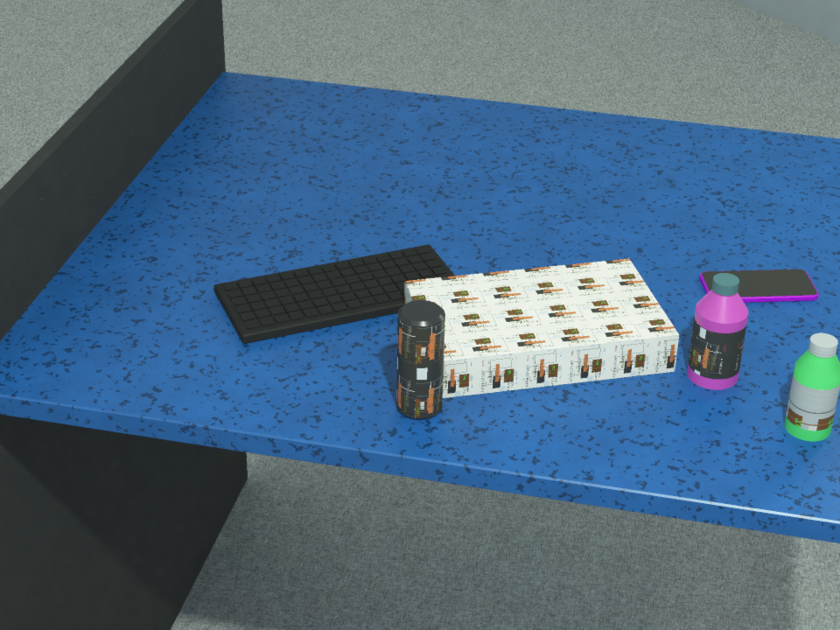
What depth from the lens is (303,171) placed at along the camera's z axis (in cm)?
228.8

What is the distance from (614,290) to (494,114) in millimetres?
635

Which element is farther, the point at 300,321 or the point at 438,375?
the point at 300,321

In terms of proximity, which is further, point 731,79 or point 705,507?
point 731,79

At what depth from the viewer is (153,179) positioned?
2.26 metres

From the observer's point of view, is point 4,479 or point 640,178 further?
point 640,178

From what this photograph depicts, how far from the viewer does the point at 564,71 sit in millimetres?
4790

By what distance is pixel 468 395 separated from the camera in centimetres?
181.3

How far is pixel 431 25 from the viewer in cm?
508.5

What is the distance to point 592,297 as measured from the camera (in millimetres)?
1899

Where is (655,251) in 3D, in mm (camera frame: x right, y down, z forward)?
(322, -86, 2107)

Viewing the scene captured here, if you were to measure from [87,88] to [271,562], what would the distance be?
2.21 meters

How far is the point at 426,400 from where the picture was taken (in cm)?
175.4

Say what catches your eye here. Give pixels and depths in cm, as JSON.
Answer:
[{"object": "keyboard", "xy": [325, 293], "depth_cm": 196.8}]

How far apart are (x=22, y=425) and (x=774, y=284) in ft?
3.26

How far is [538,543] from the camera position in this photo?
9.580 feet

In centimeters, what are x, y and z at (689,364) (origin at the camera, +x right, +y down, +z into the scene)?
(32.2, 5.9, 184.8)

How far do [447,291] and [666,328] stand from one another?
0.889 feet
